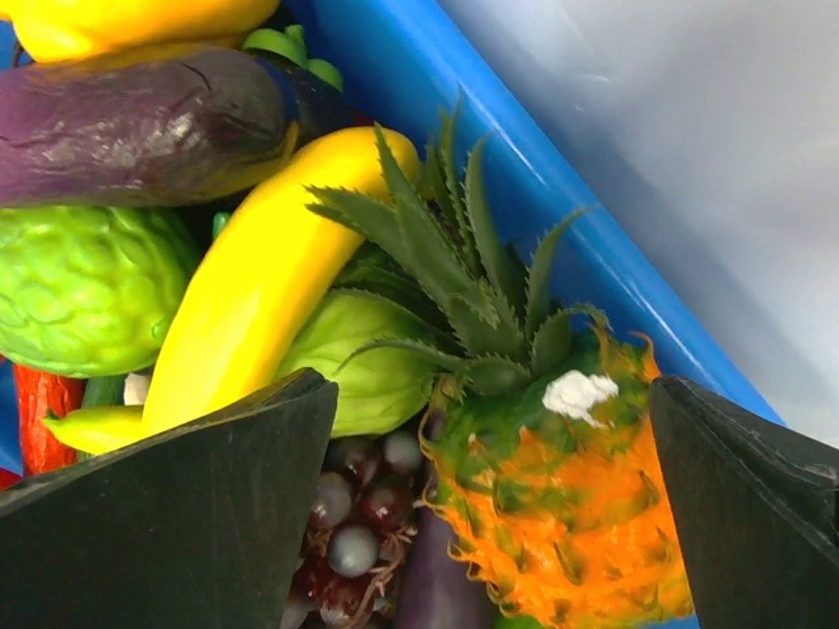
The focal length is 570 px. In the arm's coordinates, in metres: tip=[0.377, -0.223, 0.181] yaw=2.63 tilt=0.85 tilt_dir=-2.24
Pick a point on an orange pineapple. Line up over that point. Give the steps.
Orange pineapple: pixel (564, 510)
Going straight down, the gripper lands at: (473, 365)
Error right in the picture ≈ 0.026 m
Error up in the picture ≈ -0.042 m
Picture right, in the arm's axes = (cos(yaw), sin(yaw)) = (cos(2.63), sin(2.63)) = (-0.872, 0.490)
Picture up, in the arm's axes = (-sin(yaw), cos(yaw)) = (-0.490, -0.872)
Move = error right · picture right + error up · picture up = 0.026 · (-0.872, 0.490) + (-0.042) · (-0.490, -0.872) = (-0.002, 0.049) m
Target = tip + move = (0.377, -0.223) + (-0.002, 0.049) = (0.375, -0.174) m
Length of the move = √((-0.002)² + 0.049²) = 0.049 m
Lined up to begin with (within 0.02 m)? 0.049 ≥ 0.02, so no
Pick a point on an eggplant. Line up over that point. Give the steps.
Eggplant: pixel (104, 126)
Going straight down, the gripper lands at: (473, 365)
Error right in the picture ≈ -0.102 m
Error up in the picture ≈ 0.068 m
Picture right, in the arm's axes = (cos(yaw), sin(yaw)) = (cos(2.63), sin(2.63)) = (-0.872, 0.490)
Picture up, in the arm's axes = (-sin(yaw), cos(yaw)) = (-0.490, -0.872)
Move = error right · picture right + error up · picture up = -0.102 · (-0.872, 0.490) + 0.068 · (-0.490, -0.872) = (0.056, -0.109) m
Target = tip + move = (0.377, -0.223) + (0.056, -0.109) = (0.433, -0.332) m
Length of the move = √(0.056² + (-0.109)²) = 0.123 m
Lined up to begin with (within 0.02 m)? 0.123 ≥ 0.02, so no
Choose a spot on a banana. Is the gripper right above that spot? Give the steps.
Banana: pixel (249, 287)
Going straight down, the gripper lands at: (473, 365)
Error right in the picture ≈ -0.069 m
Error up in the picture ≈ 0.024 m
Picture right, in the arm's axes = (cos(yaw), sin(yaw)) = (cos(2.63), sin(2.63)) = (-0.872, 0.490)
Picture up, in the arm's axes = (-sin(yaw), cos(yaw)) = (-0.490, -0.872)
Move = error right · picture right + error up · picture up = -0.069 · (-0.872, 0.490) + 0.024 · (-0.490, -0.872) = (0.048, -0.055) m
Target = tip + move = (0.377, -0.223) + (0.048, -0.055) = (0.425, -0.278) m
Length of the move = √(0.048² + (-0.055)²) = 0.073 m
Lined up (within 0.02 m)? 0.073 ≥ 0.02, so no
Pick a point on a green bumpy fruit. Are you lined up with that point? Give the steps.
Green bumpy fruit: pixel (74, 282)
Going straight down, the gripper lands at: (473, 365)
Error right in the picture ≈ -0.126 m
Error up in the picture ≈ 0.026 m
Picture right, in the arm's axes = (cos(yaw), sin(yaw)) = (cos(2.63), sin(2.63)) = (-0.872, 0.490)
Picture up, in the arm's axes = (-sin(yaw), cos(yaw)) = (-0.490, -0.872)
Move = error right · picture right + error up · picture up = -0.126 · (-0.872, 0.490) + 0.026 · (-0.490, -0.872) = (0.097, -0.084) m
Target = tip + move = (0.377, -0.223) + (0.097, -0.084) = (0.474, -0.307) m
Length of the move = √(0.097² + (-0.084)²) = 0.128 m
Lined up (within 0.02 m)? 0.128 ≥ 0.02, so no
